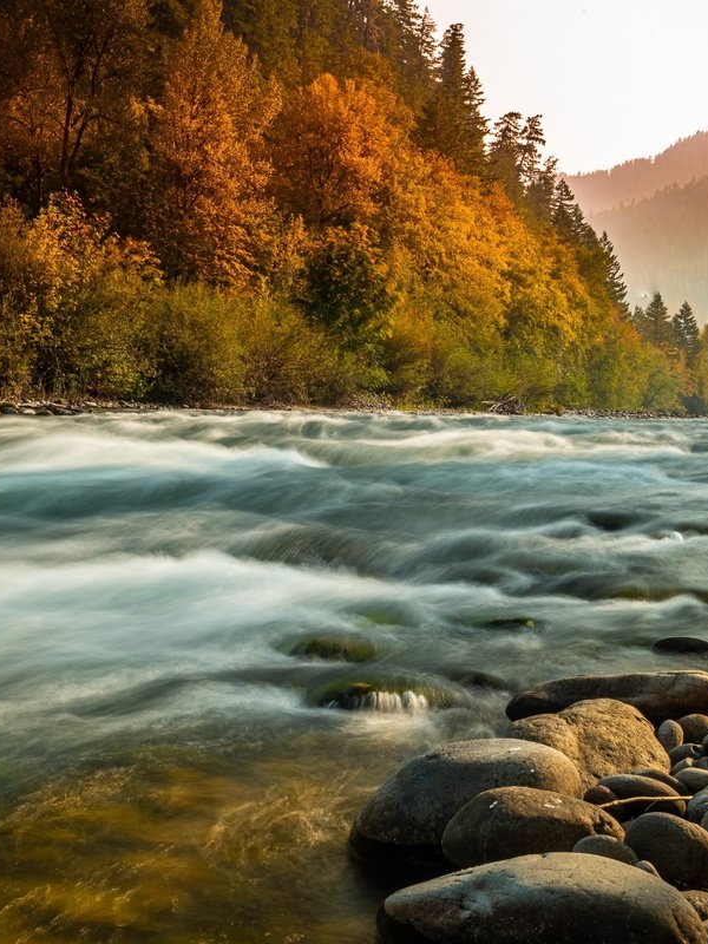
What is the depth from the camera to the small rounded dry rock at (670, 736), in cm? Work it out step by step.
Edges: (663, 721), (677, 747)
Actual size across the view ≈ 14.2 cm
Size in pixels = √((677 − 663)² + (747 − 721)²) = 30 px
Focal length ≈ 860 px
Depth = focal length × actual size ÷ size in pixels = 860 × 14.2 ÷ 30 = 407.1 cm
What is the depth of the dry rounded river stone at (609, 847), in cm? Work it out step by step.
Edges: (574, 846), (639, 861)
Actual size across the view ≈ 22.0 cm
Size in pixels = √((639 − 574)² + (861 − 846)²) = 67 px
Depth = focal length × actual size ÷ size in pixels = 860 × 22.0 ÷ 67 = 282.4 cm
